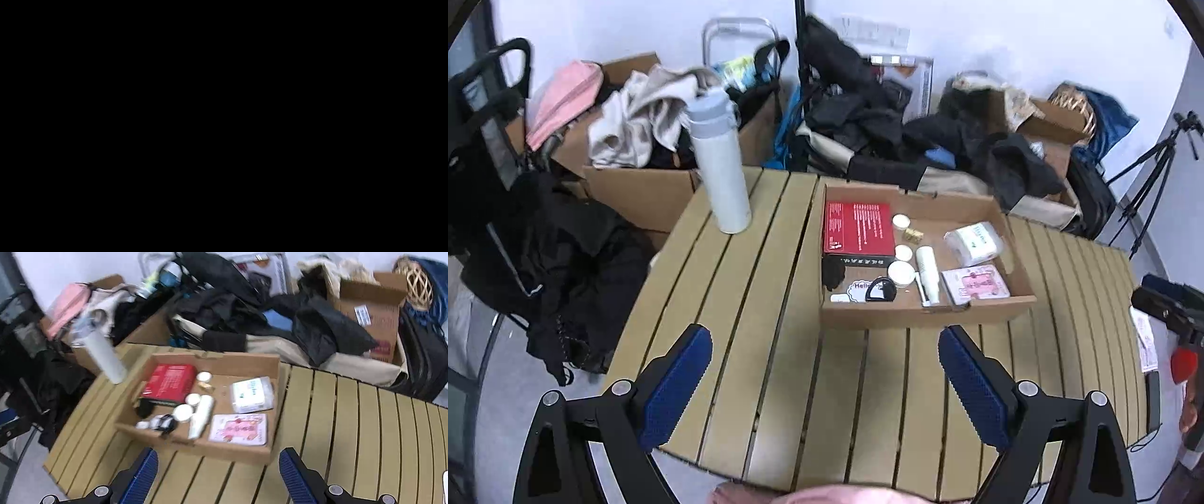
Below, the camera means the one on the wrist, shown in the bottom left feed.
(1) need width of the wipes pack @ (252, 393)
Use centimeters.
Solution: 8.3 cm
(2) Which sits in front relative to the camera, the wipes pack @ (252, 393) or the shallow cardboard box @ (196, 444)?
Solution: the shallow cardboard box
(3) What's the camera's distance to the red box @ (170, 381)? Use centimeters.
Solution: 46.1 cm
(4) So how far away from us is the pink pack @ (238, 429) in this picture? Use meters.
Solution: 0.373 m
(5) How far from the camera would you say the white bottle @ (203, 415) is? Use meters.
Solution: 0.406 m
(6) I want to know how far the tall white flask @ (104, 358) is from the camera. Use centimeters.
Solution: 48.4 cm
